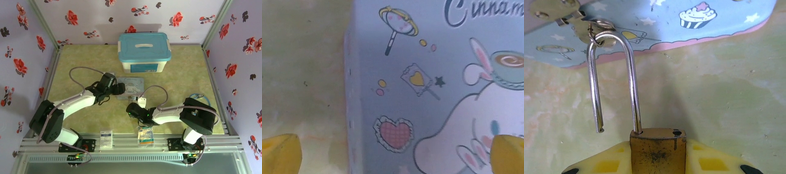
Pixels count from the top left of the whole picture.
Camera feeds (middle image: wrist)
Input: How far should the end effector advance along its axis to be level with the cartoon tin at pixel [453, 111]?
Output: 0.9 in
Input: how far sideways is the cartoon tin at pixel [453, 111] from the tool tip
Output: right by 1.2 in
